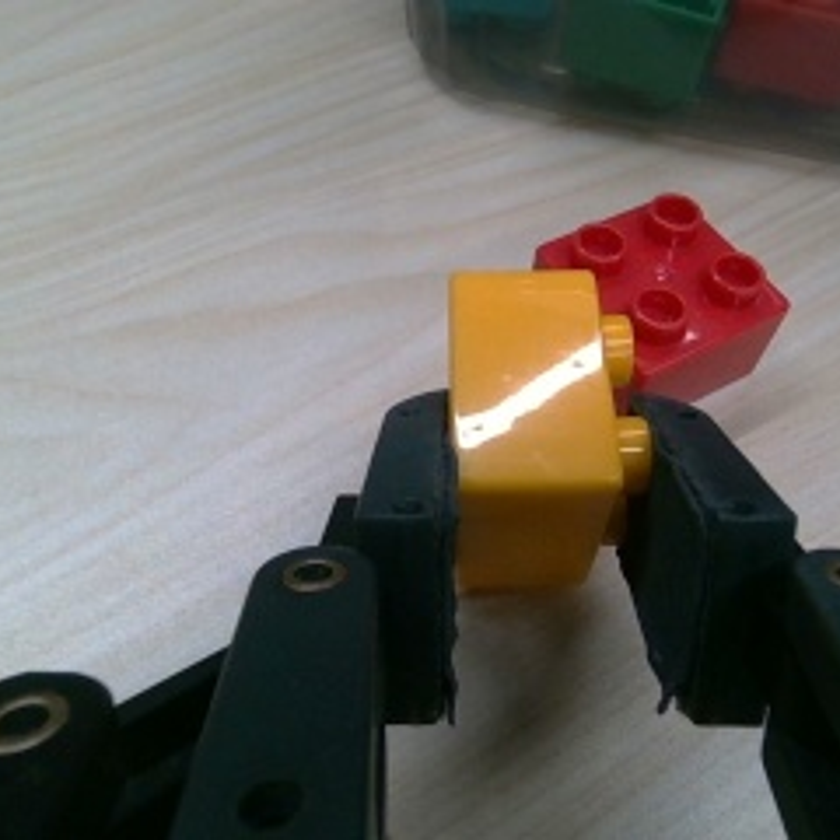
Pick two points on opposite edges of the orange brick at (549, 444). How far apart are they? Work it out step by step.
True size ~ 3.9 cm
Edges: (541, 272), (556, 586)
Apparent size = sqrt((556 - 541)**2 + (586 - 272)**2) = 314 px
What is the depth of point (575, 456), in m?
0.082
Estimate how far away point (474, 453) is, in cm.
8.3
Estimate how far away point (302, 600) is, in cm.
6.6
